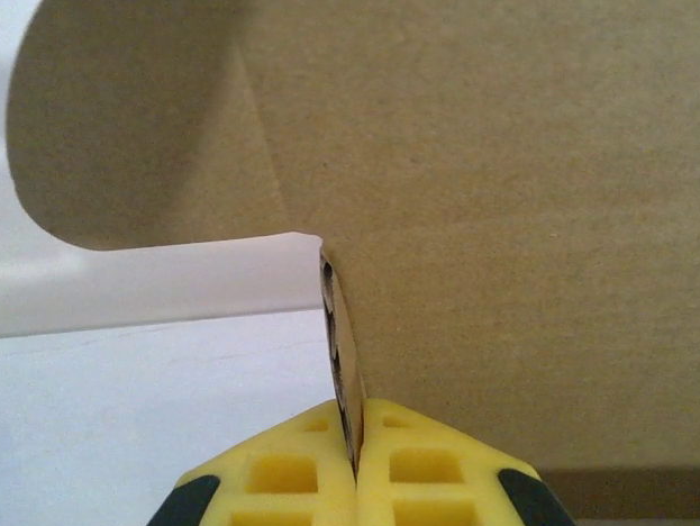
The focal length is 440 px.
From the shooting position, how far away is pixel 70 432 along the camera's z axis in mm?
292

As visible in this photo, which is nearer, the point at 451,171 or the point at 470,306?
the point at 451,171

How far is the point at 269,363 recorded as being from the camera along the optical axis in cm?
36.8

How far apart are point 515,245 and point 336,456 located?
0.169 feet

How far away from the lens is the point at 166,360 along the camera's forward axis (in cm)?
36.9

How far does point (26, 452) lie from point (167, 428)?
8.3 cm

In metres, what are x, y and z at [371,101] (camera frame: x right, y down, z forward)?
(0.003, -0.023, 0.062)

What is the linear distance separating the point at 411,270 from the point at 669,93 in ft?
0.167

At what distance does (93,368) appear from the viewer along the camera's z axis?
14.09 inches

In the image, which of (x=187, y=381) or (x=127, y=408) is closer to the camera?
(x=127, y=408)

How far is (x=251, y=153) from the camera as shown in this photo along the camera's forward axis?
0.211 feet

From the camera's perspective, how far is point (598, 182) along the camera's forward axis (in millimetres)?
80

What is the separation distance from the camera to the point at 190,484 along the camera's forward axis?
0.203 feet

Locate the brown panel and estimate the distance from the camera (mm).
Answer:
(498,193), 78 mm

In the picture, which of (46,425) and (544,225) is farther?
(46,425)

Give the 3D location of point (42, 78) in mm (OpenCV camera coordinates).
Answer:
(-37, -22, 52)

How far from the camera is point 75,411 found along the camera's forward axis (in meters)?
0.309

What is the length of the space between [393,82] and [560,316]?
2.67 inches
